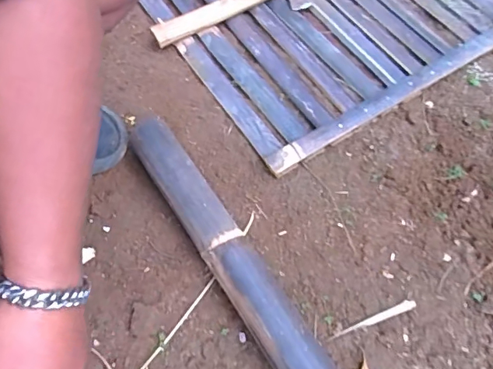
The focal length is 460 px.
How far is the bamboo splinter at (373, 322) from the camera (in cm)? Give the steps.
Opposite edges: (331, 340), (414, 301)
Actual span ≈ 10.6 cm
Apparent span = √((414 − 331)² + (340 − 301)²) = 92 px
Depth = focal length × actual span ÷ apparent span = 460 × 10.6 ÷ 92 = 53.0 cm
